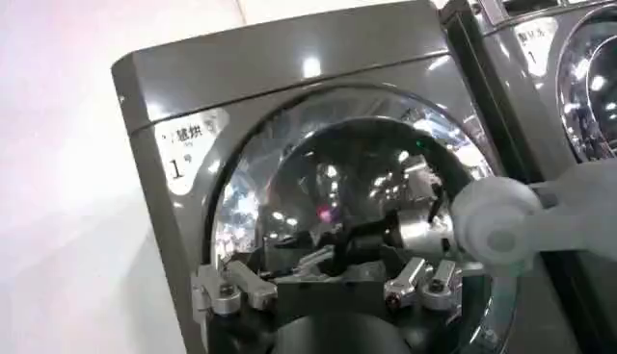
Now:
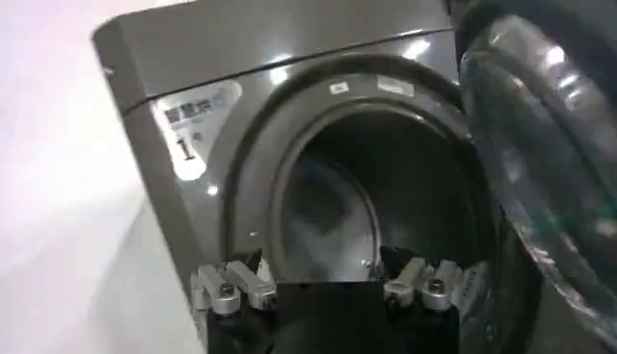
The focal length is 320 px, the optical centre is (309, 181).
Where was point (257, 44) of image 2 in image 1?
[248, 74]
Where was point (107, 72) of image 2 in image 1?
[120, 99]
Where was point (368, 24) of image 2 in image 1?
[358, 52]
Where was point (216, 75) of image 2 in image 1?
[209, 103]
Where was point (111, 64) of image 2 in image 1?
[123, 93]
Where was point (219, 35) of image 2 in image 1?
[214, 66]
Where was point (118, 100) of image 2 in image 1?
[126, 124]
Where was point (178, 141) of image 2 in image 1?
[171, 161]
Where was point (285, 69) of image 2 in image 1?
[272, 97]
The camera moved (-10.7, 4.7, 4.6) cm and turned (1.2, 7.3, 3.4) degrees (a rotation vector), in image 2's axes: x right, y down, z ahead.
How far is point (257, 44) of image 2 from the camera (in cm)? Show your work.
In image 1: (248, 74)
Lens distortion: small
Without the rotation = (248, 74) rotated by (-1.2, -7.3, -3.4) degrees = (199, 83)
Parallax in x = 199 - 257 = -58 px
Pixels from centre = 199 - 309 = -110 px
Depth = (focal length * move right - pixels from centre * move ahead) / parallax = (320 * (-10.7) - (-110) * 4.6) / (-58) = (-3424 - (-506)) / (-58) = -2918 / (-58) = 50.3 cm
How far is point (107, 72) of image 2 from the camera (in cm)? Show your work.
In image 1: (120, 99)
Lens distortion: small
Without the rotation = (120, 99) rotated by (-1.2, -7.3, -3.4) degrees = (56, 113)
Parallax in x = 56 - 107 = -51 px
Pixels from centre = 56 - 309 = -253 px
Depth = (focal length * move right - pixels from centre * move ahead) / parallax = (320 * (-10.7) - (-253) * 4.6) / (-51) = (-3424 - (-1163.8)) / (-51) = -2260.2 / (-51) = 44.3 cm
